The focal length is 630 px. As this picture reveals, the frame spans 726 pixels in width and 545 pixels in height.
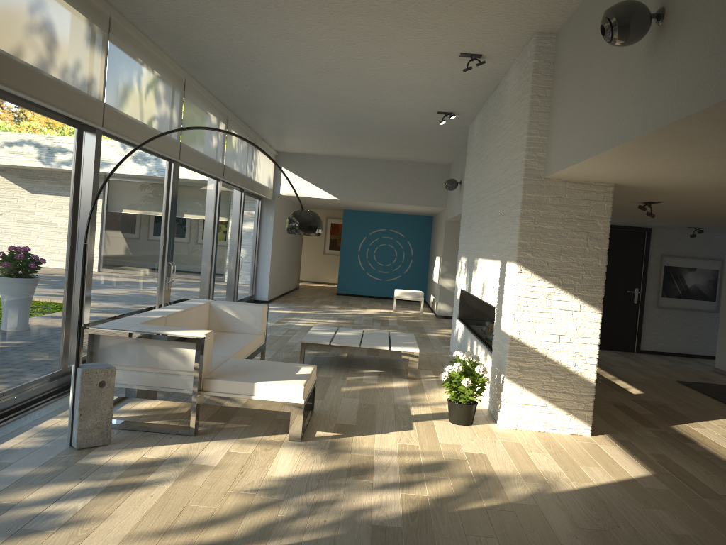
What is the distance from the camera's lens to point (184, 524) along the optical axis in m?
2.85

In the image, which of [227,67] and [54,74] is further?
[227,67]

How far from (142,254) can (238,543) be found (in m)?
4.08

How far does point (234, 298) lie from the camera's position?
10647 millimetres

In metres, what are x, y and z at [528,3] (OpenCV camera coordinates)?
(1.12, -1.77, 4.26)

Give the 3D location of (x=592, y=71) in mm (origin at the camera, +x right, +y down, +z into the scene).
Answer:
(1396, -1174, 3826)

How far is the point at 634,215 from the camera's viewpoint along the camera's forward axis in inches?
300

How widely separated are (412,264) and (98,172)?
11.5 m

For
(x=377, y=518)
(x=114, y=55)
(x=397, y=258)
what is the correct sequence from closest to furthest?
(x=377, y=518), (x=114, y=55), (x=397, y=258)

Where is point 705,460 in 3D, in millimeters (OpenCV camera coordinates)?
(2429, 1394, 4464)

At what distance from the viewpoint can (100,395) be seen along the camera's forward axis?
3.74 meters

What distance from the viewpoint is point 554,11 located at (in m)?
4.37

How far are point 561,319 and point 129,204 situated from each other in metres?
3.94

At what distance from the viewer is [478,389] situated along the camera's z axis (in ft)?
15.8

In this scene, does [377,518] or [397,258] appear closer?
[377,518]

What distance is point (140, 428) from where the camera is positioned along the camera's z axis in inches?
161

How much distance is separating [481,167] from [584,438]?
10.8 feet

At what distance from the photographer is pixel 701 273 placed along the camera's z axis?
9.70 m

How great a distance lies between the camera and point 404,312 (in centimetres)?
1311

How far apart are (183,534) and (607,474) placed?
8.72 ft

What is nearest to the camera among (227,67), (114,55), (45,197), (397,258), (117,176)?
(45,197)

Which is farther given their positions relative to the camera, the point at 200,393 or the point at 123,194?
the point at 123,194

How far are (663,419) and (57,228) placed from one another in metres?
5.33
